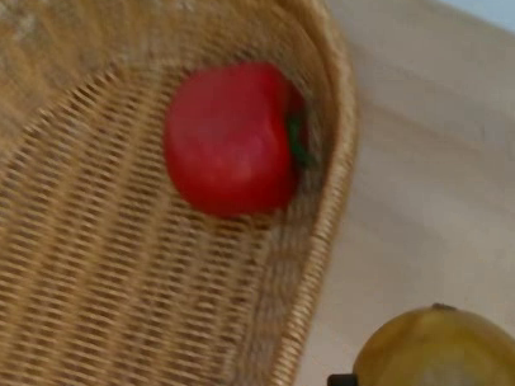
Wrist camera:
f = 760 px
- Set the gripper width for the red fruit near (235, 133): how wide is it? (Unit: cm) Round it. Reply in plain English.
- The estimated width of the red fruit near (235, 133) is 7 cm.
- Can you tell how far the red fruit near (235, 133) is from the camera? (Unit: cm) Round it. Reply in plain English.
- The camera sees the red fruit near (235, 133) at a depth of 35 cm.
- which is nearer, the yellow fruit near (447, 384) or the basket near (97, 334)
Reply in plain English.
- Of the two, the yellow fruit near (447, 384) and the basket near (97, 334), the one nearest the camera is the yellow fruit.
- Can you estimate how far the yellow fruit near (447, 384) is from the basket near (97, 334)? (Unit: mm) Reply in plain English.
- The basket near (97, 334) and the yellow fruit near (447, 384) are 288 mm apart.
